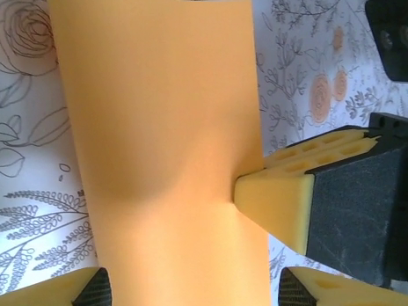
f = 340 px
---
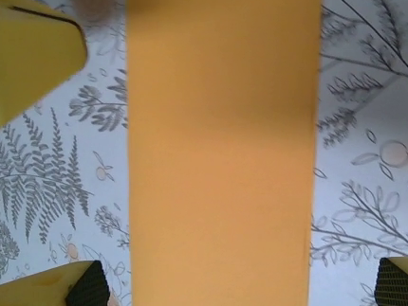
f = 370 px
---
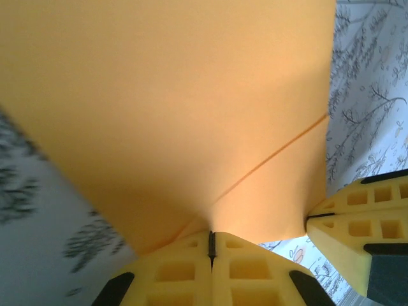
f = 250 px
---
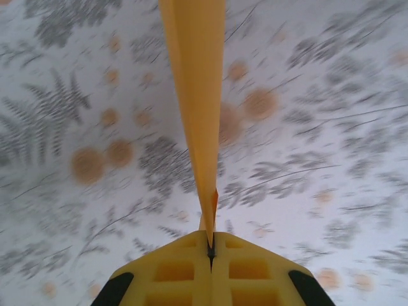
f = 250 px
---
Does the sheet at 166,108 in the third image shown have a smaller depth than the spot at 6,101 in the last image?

Yes.

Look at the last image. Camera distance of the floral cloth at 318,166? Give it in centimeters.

Around 21.3 centimetres.

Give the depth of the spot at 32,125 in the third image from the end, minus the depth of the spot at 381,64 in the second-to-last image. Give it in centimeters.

11.5 centimetres.

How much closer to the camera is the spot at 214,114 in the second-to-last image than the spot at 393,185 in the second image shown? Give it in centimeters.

4.1 centimetres.

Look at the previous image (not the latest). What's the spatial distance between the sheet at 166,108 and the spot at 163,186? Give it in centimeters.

Around 2.3 centimetres.

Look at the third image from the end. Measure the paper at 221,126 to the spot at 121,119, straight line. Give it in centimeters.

Around 6.6 centimetres.

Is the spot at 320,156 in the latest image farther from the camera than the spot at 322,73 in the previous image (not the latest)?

Yes.

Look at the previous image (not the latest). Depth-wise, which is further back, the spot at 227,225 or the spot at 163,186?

The spot at 227,225.

